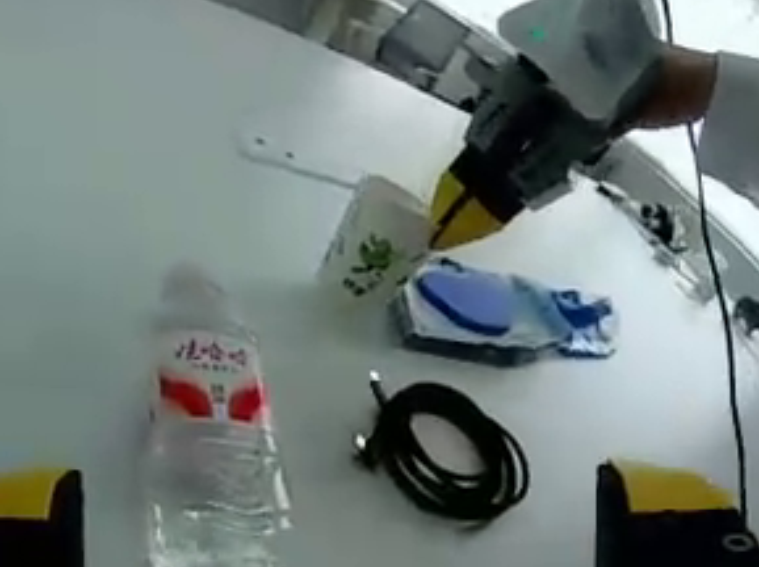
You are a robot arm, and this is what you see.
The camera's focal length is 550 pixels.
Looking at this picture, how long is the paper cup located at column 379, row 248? about 8.0 cm
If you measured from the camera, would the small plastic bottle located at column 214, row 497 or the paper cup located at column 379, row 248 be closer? the small plastic bottle
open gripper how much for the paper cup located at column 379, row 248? about 5.5 cm
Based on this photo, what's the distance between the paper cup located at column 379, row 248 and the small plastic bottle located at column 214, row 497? about 20.1 cm
